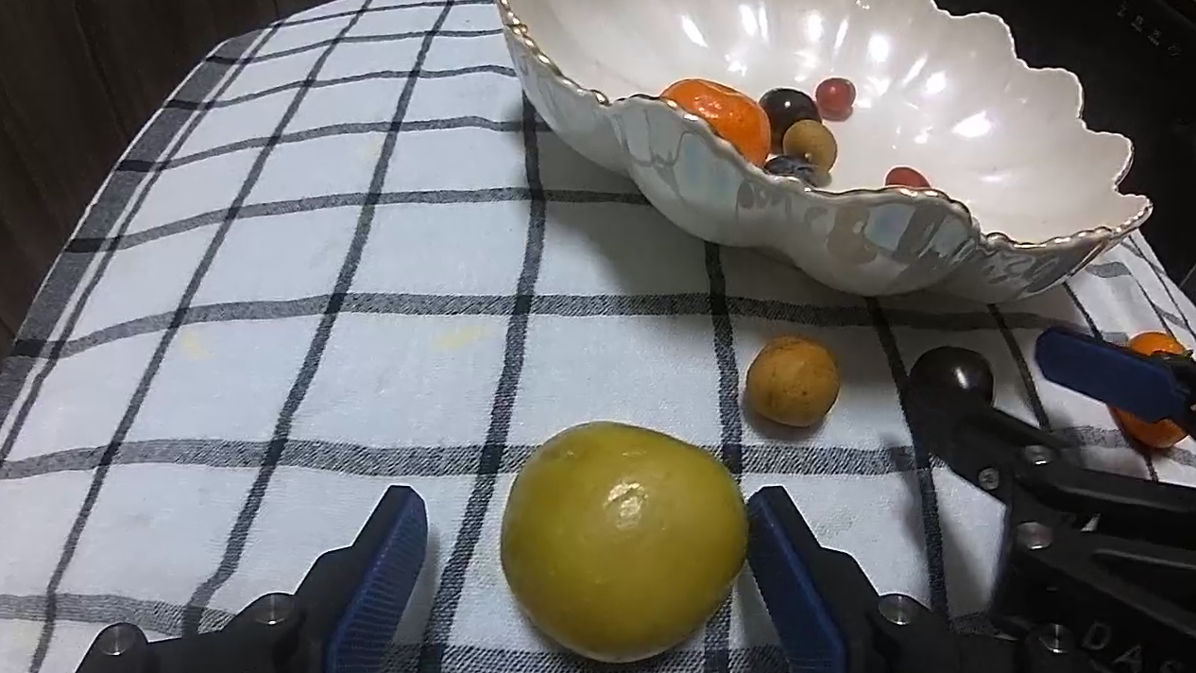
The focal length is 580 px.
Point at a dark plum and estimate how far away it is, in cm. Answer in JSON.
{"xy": [951, 376], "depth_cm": 14.3}
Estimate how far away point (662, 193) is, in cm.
15.3
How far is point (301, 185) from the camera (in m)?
0.207
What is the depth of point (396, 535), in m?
0.100
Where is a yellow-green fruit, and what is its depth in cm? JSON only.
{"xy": [622, 538], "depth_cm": 9.0}
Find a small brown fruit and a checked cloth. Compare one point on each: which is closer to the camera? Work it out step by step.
Small brown fruit: pixel (791, 382), depth ~ 13.8 cm
Checked cloth: pixel (289, 289), depth ~ 17.4 cm
Depths: 13.8 < 17.4
Closer: small brown fruit
